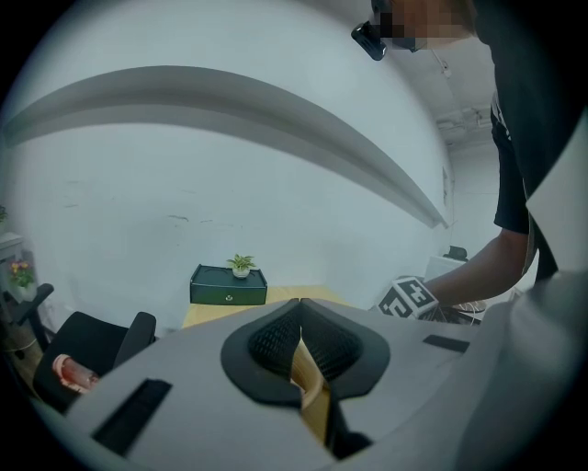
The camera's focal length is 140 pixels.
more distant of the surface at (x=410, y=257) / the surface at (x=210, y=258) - The surface at (x=410, y=257).
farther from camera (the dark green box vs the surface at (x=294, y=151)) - The surface at (x=294, y=151).
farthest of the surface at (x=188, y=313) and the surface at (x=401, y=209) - The surface at (x=401, y=209).
